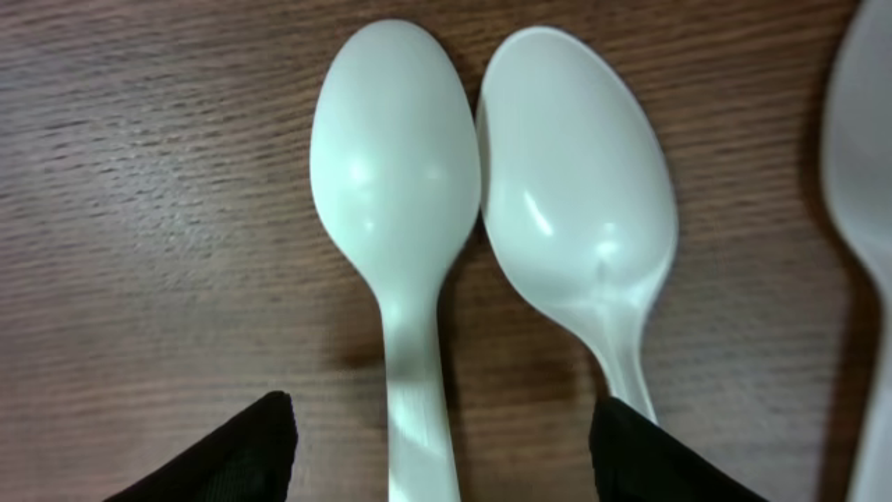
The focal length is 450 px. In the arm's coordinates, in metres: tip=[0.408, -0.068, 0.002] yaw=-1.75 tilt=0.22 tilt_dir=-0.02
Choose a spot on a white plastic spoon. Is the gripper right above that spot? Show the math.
White plastic spoon: pixel (856, 169)
Going straight down, the gripper lands at: (442, 397)
Error right in the picture ≈ 0.084 m
Error up in the picture ≈ 0.051 m
Picture right, in the arm's axes = (cos(yaw), sin(yaw)) = (cos(-1.75), sin(-1.75)) = (-0.178, -0.984)
Picture up, in the arm's axes = (-sin(yaw), cos(yaw)) = (0.984, -0.178)
Move = error right * picture right + error up * picture up = 0.084 * (-0.178, -0.984) + 0.051 * (0.984, -0.178) = (0.035, -0.092) m
Goal = tip + move = (0.408, -0.068) + (0.035, -0.092) = (0.443, -0.160) m
Length of the move = sqrt(0.035^2 + (-0.092)^2) = 0.098 m
Lined up (within 0.02 m)? 0.098 >= 0.02, so no
